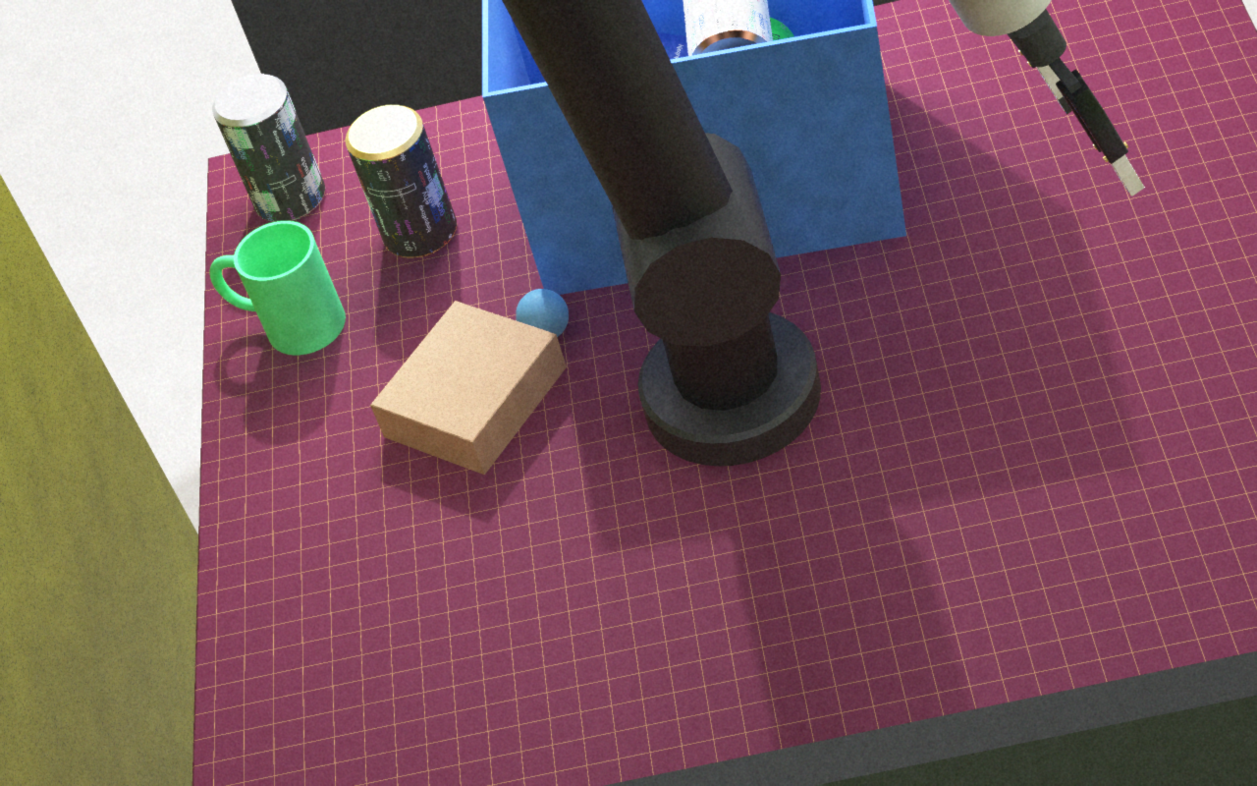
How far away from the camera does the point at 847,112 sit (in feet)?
5.59

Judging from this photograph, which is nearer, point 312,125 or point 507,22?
point 507,22

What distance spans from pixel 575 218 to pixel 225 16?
5.349 feet

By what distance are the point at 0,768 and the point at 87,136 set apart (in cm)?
156.1

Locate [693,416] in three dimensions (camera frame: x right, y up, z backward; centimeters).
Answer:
(4.9, -1.7, -167.4)

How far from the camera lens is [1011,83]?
190.2 centimetres

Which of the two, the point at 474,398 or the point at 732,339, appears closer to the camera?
the point at 732,339

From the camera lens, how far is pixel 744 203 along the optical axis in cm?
156.1

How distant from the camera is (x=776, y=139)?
1.72 metres

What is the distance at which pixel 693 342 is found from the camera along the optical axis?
158.9 cm

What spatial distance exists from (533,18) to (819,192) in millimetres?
436

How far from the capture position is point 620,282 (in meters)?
1.83

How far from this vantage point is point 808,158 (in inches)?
68.44

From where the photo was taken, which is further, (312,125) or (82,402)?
(312,125)

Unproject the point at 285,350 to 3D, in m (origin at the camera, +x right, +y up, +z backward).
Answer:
(-0.286, 0.036, -1.850)

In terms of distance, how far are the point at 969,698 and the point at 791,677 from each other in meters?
0.12

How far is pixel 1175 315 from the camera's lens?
1.69 meters
